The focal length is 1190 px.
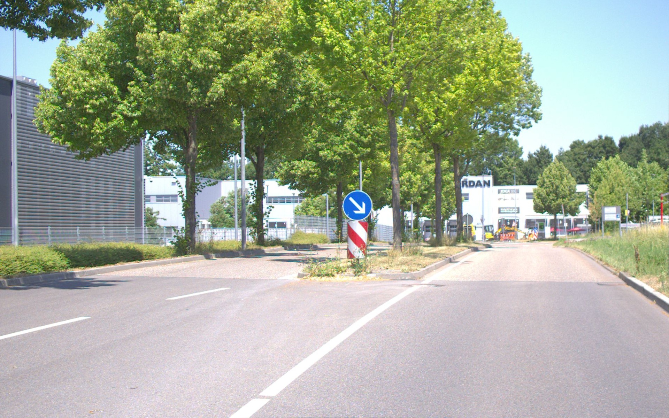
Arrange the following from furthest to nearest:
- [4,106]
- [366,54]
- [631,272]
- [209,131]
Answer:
[4,106], [209,131], [366,54], [631,272]

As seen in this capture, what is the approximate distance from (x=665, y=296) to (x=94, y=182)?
141 ft

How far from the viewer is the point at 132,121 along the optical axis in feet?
107

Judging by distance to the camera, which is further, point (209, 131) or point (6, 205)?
point (6, 205)

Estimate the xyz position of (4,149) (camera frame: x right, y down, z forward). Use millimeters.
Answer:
(-13157, -2207, 47851)

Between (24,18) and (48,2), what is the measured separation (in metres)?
0.53

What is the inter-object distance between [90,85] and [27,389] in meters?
24.0

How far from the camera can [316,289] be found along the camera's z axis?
19.9 meters

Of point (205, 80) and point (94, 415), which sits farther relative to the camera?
point (205, 80)

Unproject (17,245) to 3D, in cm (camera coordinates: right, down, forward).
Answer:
(-868, 112, 3293)

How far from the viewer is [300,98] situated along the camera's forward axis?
35338mm

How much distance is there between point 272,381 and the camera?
9.49 m

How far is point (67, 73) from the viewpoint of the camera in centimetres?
3263

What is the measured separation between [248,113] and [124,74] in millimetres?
5310

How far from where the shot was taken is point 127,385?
9.12m

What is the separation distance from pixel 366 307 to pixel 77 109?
19214 mm

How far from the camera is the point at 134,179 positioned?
206 ft

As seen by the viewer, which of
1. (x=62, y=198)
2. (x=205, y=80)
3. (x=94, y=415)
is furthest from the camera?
(x=62, y=198)

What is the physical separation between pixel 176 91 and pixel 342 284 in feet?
37.8

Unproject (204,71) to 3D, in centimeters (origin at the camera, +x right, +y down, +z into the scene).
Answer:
(-332, -344, 3090)

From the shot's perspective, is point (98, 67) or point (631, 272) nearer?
point (631, 272)

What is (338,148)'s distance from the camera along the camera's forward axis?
58.5 metres

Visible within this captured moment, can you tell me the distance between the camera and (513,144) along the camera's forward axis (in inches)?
2211
